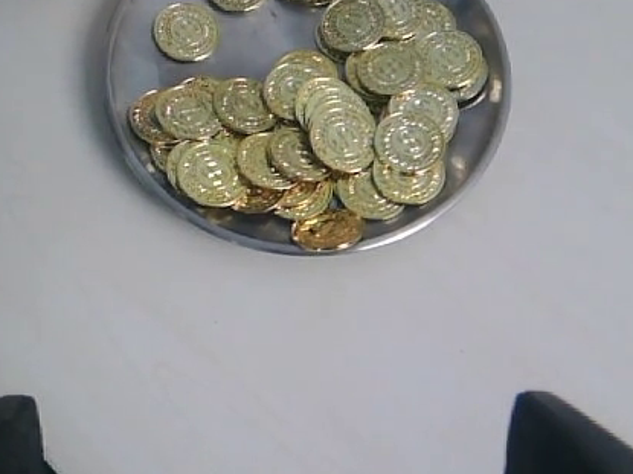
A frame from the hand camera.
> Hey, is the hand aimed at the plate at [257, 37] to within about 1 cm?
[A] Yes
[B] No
[B]
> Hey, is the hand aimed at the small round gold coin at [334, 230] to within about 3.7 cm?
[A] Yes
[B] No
[B]
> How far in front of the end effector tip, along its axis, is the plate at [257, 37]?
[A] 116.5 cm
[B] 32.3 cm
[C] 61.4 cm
[B]
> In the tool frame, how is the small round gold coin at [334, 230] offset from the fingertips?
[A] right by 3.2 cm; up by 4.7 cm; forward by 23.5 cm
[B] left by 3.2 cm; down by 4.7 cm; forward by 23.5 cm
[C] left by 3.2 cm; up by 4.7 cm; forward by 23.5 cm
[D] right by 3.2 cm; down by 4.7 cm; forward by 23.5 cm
[D]
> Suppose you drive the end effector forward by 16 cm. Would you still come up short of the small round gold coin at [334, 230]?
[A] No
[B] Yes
[B]
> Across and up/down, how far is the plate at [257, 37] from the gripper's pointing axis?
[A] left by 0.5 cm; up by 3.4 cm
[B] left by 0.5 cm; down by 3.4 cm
[A]
